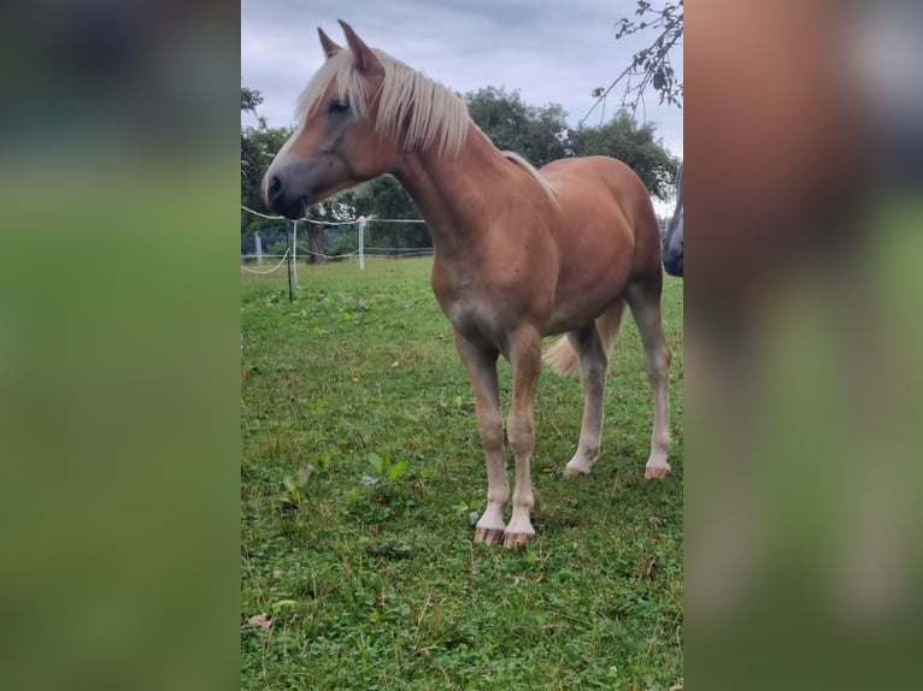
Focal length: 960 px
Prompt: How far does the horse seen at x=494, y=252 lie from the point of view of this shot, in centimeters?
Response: 352.1

